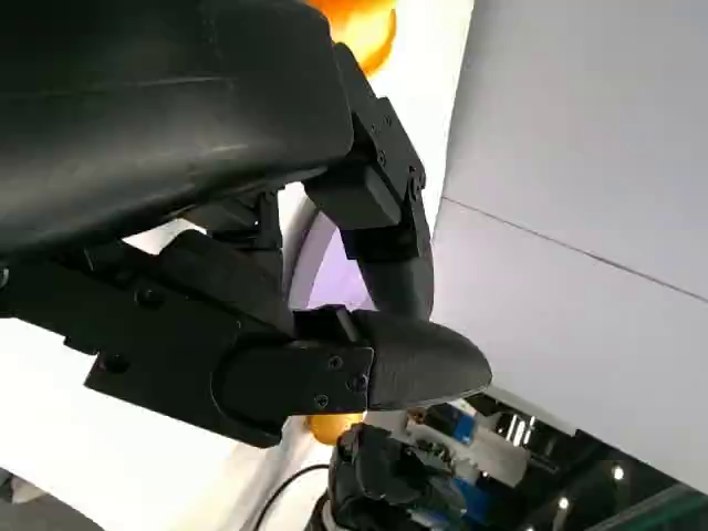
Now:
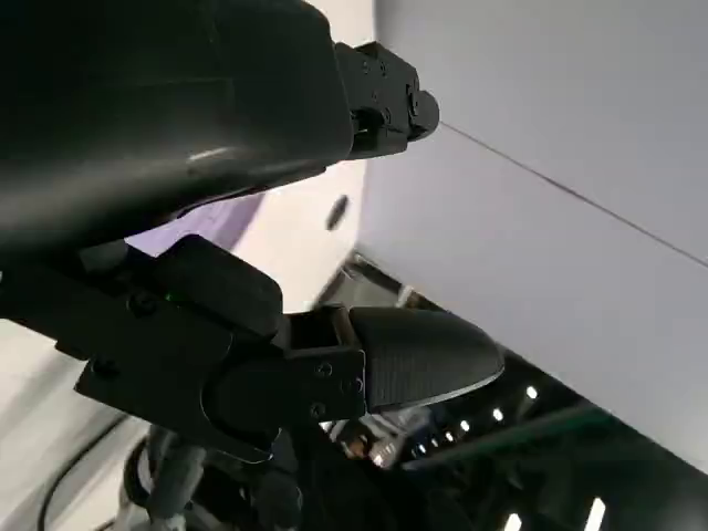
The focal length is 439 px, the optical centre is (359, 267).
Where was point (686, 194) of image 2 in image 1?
out of view
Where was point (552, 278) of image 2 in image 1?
[612, 343]
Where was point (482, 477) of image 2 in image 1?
out of view
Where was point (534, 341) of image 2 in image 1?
[598, 410]
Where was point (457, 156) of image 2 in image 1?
[518, 242]
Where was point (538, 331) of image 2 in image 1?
[601, 399]
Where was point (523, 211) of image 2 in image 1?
[581, 284]
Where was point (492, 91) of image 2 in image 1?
[549, 188]
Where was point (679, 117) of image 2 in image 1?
out of view
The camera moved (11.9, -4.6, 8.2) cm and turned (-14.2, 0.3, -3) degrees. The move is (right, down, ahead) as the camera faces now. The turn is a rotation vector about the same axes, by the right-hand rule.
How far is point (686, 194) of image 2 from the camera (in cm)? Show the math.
Same point in image 1: out of view, so can't triangulate
Depth ~ 41.7 cm
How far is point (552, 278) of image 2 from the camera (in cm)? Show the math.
Same point in image 1: (612, 343)
Lens distortion: small
With the camera's turn undone = (612, 343) rotated by (14.2, -0.3, 3) degrees = (604, 246)
Parallax in x = 604 - 552 = 52 px
Pixels from centre = 604 - 359 = 245 px
Depth = (focal length * move right - pixels from centre * move ahead) / parallax = (439 * 11.9 - 245 * 8.2) / 52 = (5224.1 - 2009) / 52 = 3215.1 / 52 = 61.8 cm
